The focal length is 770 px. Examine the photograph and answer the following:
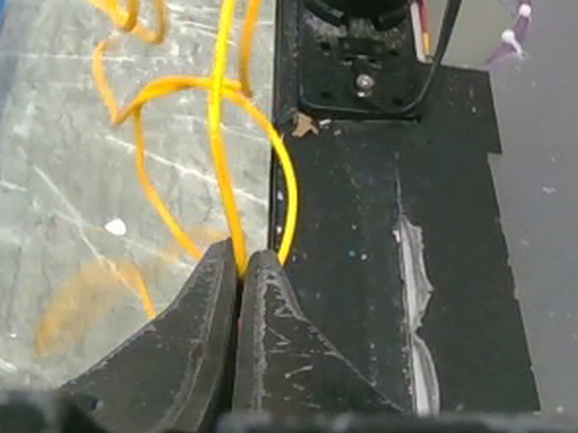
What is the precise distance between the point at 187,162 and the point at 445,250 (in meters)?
0.137

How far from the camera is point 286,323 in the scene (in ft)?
0.341

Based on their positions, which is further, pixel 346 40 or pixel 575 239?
pixel 346 40

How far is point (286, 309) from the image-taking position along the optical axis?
110 mm

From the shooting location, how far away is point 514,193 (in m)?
0.406

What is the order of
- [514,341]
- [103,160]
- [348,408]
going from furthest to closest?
1. [103,160]
2. [514,341]
3. [348,408]

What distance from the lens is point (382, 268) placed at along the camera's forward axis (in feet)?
1.209

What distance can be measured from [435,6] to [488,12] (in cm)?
3.4

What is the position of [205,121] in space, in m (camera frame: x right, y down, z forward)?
(-0.045, -0.052, 0.415)

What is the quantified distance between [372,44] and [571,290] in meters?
0.174

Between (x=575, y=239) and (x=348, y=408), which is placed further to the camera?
(x=575, y=239)

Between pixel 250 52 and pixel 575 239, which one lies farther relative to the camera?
pixel 250 52

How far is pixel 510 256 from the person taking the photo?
38.1 cm

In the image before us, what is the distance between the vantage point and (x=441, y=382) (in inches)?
13.24

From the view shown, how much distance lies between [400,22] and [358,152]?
0.334 feet

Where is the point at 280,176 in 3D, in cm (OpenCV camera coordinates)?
(-0.5, -2.1, 39.8)

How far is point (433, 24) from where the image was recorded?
0.489 m

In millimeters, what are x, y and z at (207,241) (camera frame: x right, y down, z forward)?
(-39, 11, 369)

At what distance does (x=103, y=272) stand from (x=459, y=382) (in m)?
0.165

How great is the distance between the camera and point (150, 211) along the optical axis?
37.5cm

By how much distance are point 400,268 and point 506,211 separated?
7.1 centimetres

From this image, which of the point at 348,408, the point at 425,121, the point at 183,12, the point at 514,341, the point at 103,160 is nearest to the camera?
the point at 348,408

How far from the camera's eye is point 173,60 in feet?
1.441
